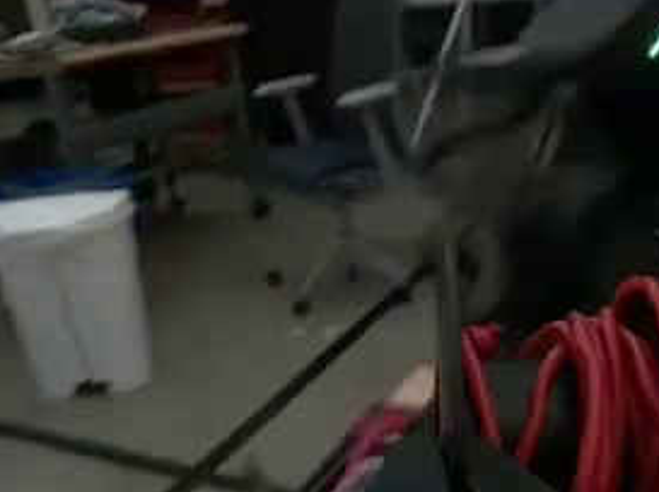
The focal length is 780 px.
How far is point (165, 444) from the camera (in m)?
2.235
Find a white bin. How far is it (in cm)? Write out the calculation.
Position in the image: (59, 242)
Endpoints: (50, 198), (76, 389)
Apparent size = sqrt((76 - 50)^2 + (389 - 198)^2) = 193 px
Physical size: about 61.9 cm
Depth = focal length * physical size / apparent size = 780 * 61.9 / 193 = 250.2 cm
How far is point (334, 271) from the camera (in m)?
3.269
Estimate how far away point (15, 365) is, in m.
2.800
